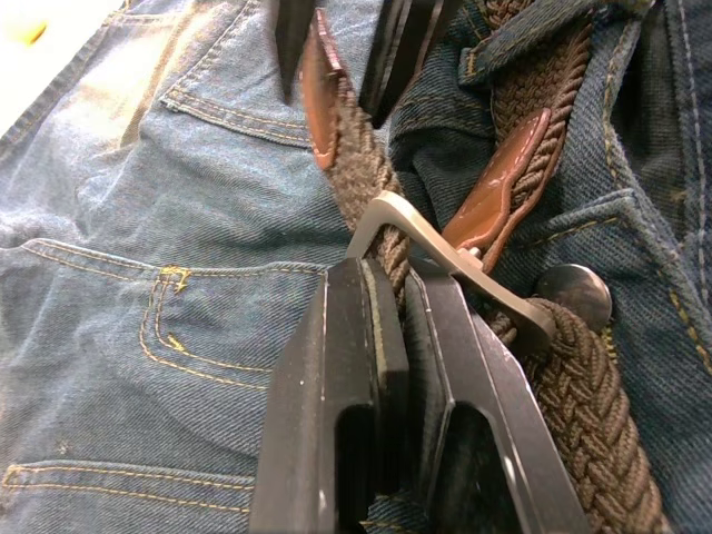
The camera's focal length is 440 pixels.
greater camera distance (the buckle at (446, 260), the braided belt at (357, 167)): the braided belt
which farther the spot at (405, 250) or the spot at (468, 132): the spot at (468, 132)
viewer distance to the spot at (634, 277): 9.1 cm
depth at the spot at (377, 396): 6.0 cm
farther from viewpoint the spot at (628, 277) vs the spot at (450, 468): the spot at (628, 277)
estimated depth of the spot at (191, 201): 19.5 cm
